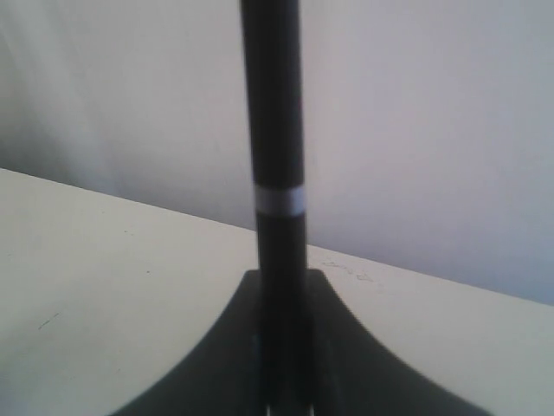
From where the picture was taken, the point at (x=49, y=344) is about 51 centimetres away.
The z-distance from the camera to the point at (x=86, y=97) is 87 centimetres.
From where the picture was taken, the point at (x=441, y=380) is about 41 centimetres away.
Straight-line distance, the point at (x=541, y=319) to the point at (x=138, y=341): 44 centimetres.
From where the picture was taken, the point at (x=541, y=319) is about 45 centimetres away.
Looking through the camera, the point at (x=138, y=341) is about 50 centimetres away.
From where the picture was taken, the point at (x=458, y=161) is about 51 centimetres away.
